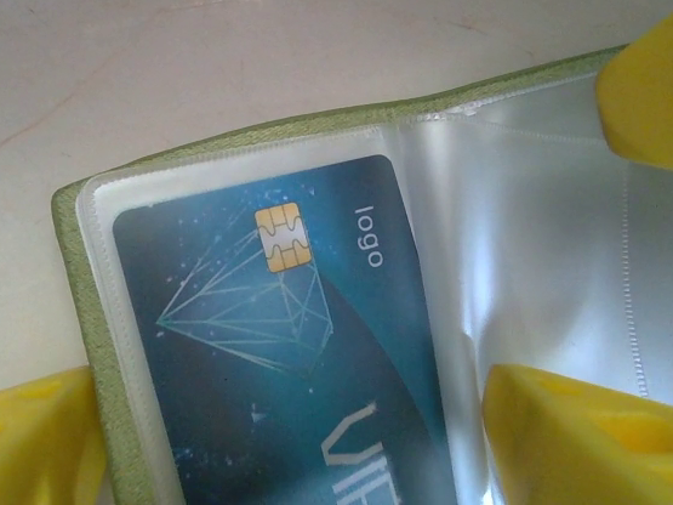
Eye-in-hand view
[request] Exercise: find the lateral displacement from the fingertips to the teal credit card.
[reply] 0.4 cm to the left
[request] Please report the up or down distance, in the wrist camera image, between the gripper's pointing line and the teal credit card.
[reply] 2.3 cm up
